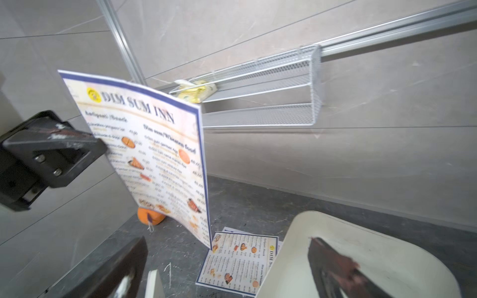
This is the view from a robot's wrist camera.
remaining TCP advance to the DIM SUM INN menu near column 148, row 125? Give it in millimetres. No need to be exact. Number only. 88
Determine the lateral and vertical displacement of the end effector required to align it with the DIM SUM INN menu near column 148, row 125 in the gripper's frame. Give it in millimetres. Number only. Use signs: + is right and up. [-79, 36]
